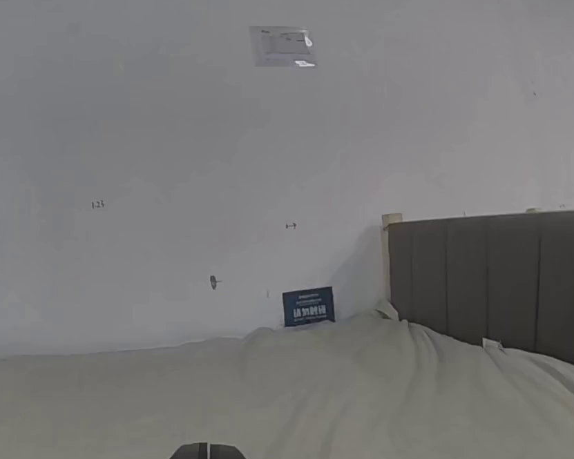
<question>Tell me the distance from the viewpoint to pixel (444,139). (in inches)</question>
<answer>About 59 inches</answer>
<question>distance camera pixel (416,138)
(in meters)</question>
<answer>About 1.45 meters</answer>
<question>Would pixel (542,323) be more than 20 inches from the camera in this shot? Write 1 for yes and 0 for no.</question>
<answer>1</answer>
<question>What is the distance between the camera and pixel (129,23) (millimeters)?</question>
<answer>About 1163 millimeters</answer>
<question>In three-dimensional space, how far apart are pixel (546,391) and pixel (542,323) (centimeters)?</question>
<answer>About 17 centimeters</answer>
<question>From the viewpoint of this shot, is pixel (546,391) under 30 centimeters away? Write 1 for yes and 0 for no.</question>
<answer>0</answer>
